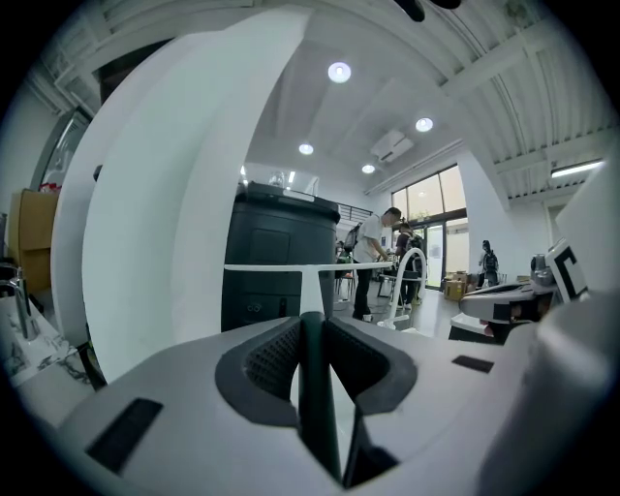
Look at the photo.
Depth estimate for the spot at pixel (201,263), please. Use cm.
It's about 22.4 cm away.
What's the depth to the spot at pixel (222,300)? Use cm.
That's 49.8 cm.
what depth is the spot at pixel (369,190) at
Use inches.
The spot at pixel (369,190) sits about 247.9 in away.
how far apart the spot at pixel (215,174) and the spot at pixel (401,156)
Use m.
About 6.749 m, straight-line.
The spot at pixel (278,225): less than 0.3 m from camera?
no
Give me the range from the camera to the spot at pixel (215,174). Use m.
0.225 m, roughly.
